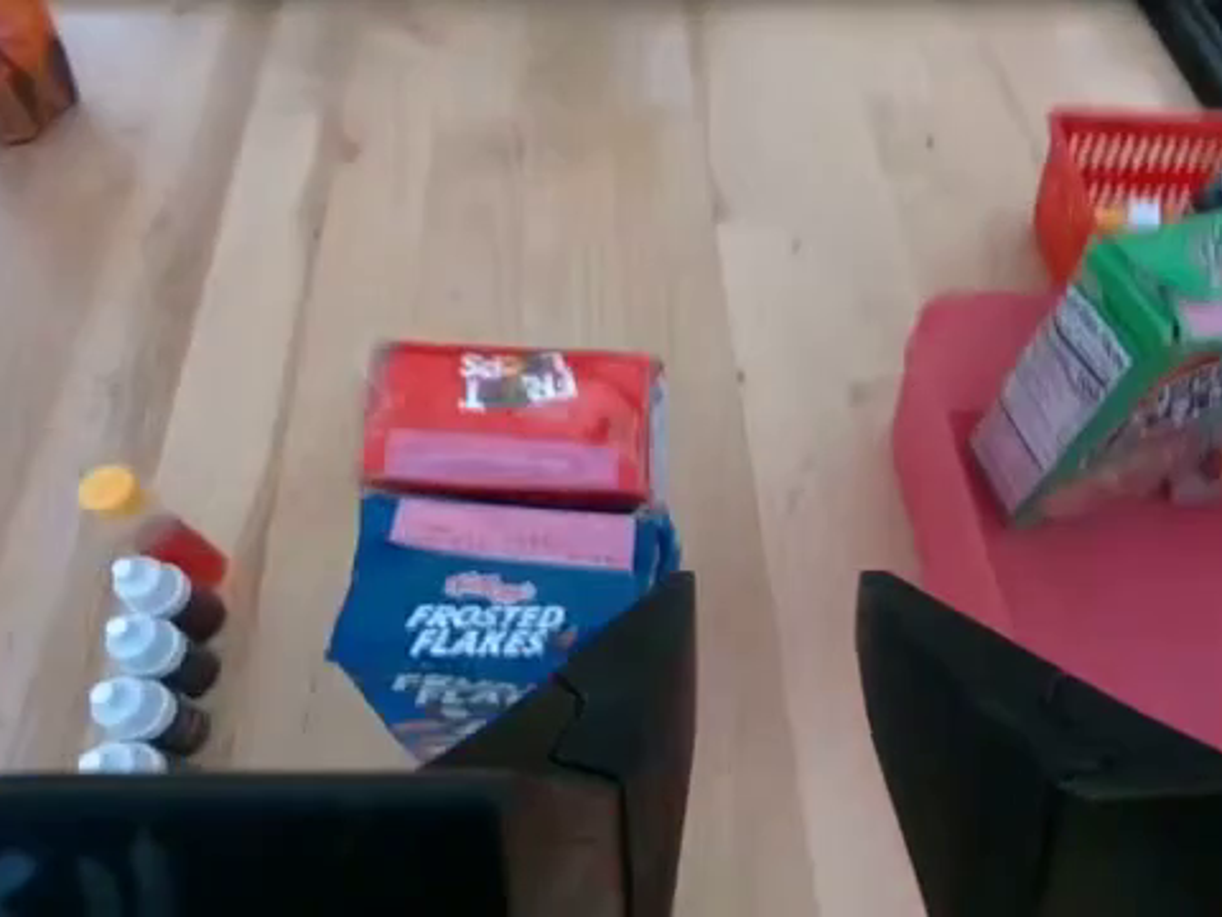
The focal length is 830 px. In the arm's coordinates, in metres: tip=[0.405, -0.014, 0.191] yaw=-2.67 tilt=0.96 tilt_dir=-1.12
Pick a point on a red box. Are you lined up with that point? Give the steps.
Red box: at (515, 421)
Spot straight below the gripper: (705, 850)
Error right in the image: about -0.052 m
Error up in the image: about 0.072 m
Image right, in the arm's axes = (cos(yaw), sin(yaw)) = (cos(-2.67), sin(-2.67)) = (-0.891, -0.454)
Image up, in the arm's axes = (-sin(yaw), cos(yaw)) = (0.454, -0.891)
Move = error right * image right + error up * image up = -0.052 * (-0.891, -0.454) + 0.072 * (0.454, -0.891) = (0.079, -0.041) m
Goal = tip + move = (0.405, -0.014) + (0.079, -0.041) = (0.484, -0.055) m
Distance to move = sqrt(0.079^2 + (-0.041)^2) = 0.089 m
Lined up (within 0.02 m)? 0.089 >= 0.02, so no
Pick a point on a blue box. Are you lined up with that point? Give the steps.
Blue box: at (500, 612)
Spot straight below the gripper: (705, 850)
Error right in the image: about -0.050 m
Error up in the image: about 0.025 m
Image right, in the arm's axes = (cos(yaw), sin(yaw)) = (cos(-2.67), sin(-2.67)) = (-0.891, -0.454)
Image up, in the arm's axes = (-sin(yaw), cos(yaw)) = (0.454, -0.891)
Move = error right * image right + error up * image up = -0.050 * (-0.891, -0.454) + 0.025 * (0.454, -0.891) = (0.056, 0.000) m
Goal = tip + move = (0.405, -0.014) + (0.056, 0.000) = (0.461, -0.014) m
Distance to move = sqrt(0.056^2 + 0.000^2) = 0.056 m
Lined up (within 0.02 m)? 0.056 >= 0.02, so no
